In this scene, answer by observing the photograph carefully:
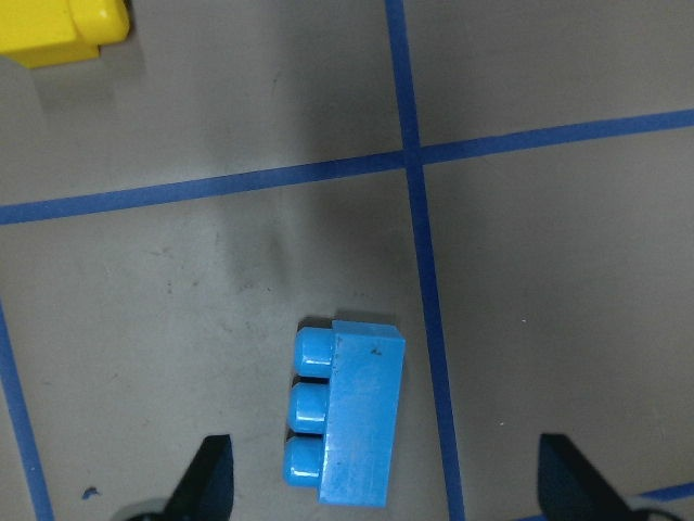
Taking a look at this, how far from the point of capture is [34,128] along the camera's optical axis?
0.263 metres

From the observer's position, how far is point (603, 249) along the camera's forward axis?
0.301 meters

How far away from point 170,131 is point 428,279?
16.5 centimetres

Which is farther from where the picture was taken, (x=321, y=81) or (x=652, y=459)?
(x=652, y=459)

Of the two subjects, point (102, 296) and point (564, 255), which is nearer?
point (102, 296)

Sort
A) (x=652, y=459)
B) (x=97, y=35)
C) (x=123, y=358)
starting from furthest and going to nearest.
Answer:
1. (x=652, y=459)
2. (x=123, y=358)
3. (x=97, y=35)

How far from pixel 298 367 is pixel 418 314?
0.077 meters

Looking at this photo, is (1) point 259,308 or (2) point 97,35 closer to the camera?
(2) point 97,35

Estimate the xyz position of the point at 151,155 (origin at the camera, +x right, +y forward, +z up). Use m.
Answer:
(-0.107, 0.270, 0.057)

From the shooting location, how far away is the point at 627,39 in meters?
0.287

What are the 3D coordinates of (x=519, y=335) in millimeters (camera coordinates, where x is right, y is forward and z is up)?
(102, 303, -44)

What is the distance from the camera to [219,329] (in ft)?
0.940

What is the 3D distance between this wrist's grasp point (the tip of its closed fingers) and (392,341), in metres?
0.105

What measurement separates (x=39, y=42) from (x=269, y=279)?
15.8 centimetres

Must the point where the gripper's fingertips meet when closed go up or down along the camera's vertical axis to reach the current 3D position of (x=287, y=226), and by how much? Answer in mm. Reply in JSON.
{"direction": "up", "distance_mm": 78}

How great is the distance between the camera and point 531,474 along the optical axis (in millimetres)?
316

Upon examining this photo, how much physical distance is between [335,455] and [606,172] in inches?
8.81

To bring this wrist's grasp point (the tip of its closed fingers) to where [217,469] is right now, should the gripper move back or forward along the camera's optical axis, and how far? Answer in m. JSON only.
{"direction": "back", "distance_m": 0.031}

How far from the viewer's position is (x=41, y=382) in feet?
0.919

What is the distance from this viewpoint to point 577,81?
28.7 cm

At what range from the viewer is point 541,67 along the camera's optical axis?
284mm

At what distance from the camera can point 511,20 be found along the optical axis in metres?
0.279

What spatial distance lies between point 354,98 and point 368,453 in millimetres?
193

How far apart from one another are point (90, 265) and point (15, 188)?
0.180ft

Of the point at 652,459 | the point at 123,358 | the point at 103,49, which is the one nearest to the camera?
the point at 103,49

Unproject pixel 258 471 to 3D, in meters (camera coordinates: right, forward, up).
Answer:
(-0.054, 0.299, -0.124)

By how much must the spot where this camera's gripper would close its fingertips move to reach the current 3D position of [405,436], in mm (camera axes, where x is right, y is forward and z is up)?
(21, 145, -48)
